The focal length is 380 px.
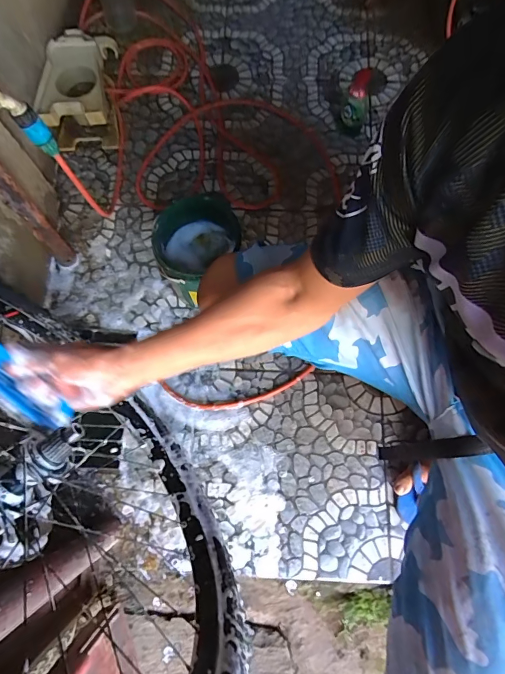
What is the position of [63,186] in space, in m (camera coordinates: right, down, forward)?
(-0.475, -0.380, 0.960)

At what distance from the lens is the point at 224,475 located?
2.542 feet

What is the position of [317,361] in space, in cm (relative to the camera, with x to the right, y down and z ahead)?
(10.1, 3.8, 58.6)

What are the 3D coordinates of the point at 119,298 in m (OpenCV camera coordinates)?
(-0.306, -0.089, 0.880)

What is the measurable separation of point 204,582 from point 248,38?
128.8 cm

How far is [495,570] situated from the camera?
0.41 meters

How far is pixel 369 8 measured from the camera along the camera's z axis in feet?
3.44

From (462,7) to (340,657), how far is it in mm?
1608

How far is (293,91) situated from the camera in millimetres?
1011

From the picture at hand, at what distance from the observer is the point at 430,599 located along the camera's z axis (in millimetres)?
429

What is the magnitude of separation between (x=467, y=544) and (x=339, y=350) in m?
0.27

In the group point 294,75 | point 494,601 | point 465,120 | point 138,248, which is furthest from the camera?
point 294,75

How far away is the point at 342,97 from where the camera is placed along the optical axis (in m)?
0.99

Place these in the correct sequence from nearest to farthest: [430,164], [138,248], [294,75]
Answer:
1. [430,164]
2. [138,248]
3. [294,75]

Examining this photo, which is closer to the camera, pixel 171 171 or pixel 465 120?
pixel 465 120

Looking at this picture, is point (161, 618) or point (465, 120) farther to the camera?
point (161, 618)

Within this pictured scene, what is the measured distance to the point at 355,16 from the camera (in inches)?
41.91

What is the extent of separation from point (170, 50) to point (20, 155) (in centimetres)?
55.7

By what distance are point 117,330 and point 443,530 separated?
0.72 metres

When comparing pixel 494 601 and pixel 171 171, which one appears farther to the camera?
pixel 171 171

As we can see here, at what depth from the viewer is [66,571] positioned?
53.0 cm

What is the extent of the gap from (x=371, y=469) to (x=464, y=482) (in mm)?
334

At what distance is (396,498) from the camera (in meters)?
0.75
